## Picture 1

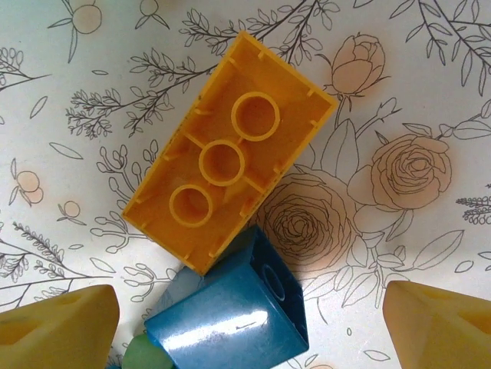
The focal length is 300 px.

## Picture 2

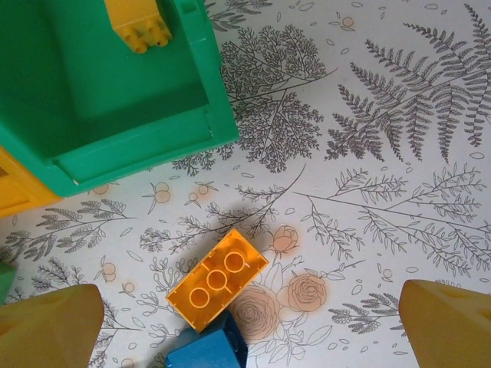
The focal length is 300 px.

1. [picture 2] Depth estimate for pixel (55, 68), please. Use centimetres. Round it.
21
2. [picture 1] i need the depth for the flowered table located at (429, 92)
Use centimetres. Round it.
10
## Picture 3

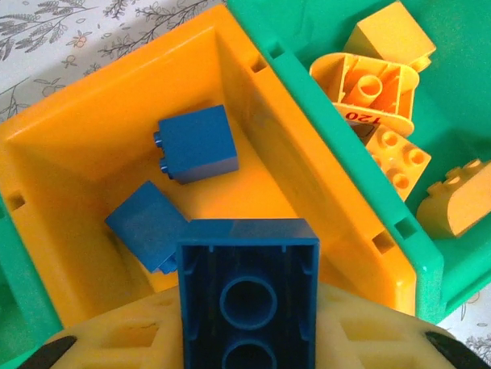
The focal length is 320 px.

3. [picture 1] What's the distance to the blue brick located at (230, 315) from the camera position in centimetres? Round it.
8
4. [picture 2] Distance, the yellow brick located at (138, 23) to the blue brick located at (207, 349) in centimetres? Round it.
21
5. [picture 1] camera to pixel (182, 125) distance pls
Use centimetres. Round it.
8
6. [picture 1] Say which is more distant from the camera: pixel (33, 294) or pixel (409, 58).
pixel (33, 294)
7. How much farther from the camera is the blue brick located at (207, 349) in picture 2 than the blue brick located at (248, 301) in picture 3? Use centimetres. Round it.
9
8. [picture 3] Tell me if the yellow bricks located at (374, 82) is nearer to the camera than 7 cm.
Nope
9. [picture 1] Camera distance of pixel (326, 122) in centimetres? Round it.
10
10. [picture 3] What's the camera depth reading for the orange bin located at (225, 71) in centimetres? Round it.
16
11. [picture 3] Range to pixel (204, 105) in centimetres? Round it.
19
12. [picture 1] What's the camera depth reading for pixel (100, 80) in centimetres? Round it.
11
